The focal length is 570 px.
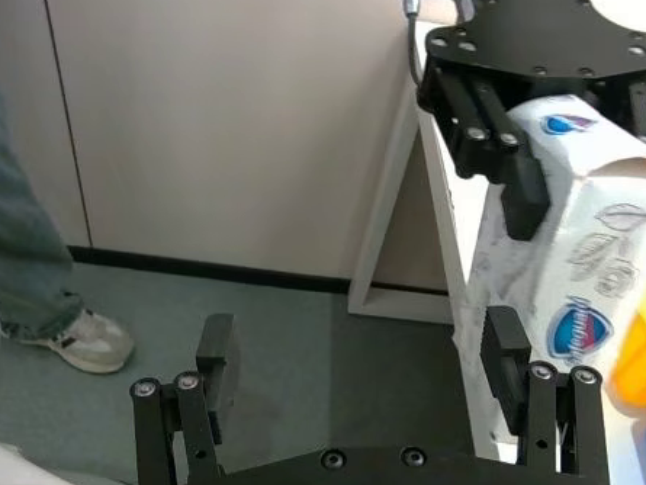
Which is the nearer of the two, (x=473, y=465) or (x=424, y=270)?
(x=473, y=465)

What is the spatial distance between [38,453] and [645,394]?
1141 mm

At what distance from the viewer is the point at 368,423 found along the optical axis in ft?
4.180

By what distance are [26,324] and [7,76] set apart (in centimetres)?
50.8

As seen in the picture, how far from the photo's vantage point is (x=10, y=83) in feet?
3.815

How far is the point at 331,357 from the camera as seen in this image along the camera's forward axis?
4.584 feet

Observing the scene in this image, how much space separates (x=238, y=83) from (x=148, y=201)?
40.8 centimetres

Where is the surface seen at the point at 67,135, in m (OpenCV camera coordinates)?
(-0.548, -0.228, 1.245)

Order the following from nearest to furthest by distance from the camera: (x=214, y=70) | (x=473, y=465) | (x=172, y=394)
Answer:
(x=473, y=465) → (x=172, y=394) → (x=214, y=70)

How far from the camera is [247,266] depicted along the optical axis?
1499 mm

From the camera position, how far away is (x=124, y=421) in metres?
1.217

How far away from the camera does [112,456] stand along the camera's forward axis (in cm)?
115.9

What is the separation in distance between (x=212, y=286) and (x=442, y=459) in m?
1.454

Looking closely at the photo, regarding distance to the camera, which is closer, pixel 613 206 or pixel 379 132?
pixel 613 206

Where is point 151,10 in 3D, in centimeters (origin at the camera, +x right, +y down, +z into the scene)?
(-30.1, -40.8, 102.7)

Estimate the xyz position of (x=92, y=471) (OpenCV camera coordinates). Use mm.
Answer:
(-463, 460, 1134)

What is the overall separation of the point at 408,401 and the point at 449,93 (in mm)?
1217

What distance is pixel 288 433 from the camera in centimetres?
123.9

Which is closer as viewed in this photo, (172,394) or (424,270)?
(172,394)

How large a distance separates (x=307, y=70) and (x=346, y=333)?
677 mm

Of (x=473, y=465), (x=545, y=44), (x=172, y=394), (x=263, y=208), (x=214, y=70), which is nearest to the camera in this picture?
(x=473, y=465)

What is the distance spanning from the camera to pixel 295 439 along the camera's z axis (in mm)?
1232

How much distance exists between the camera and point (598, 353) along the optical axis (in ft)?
0.573
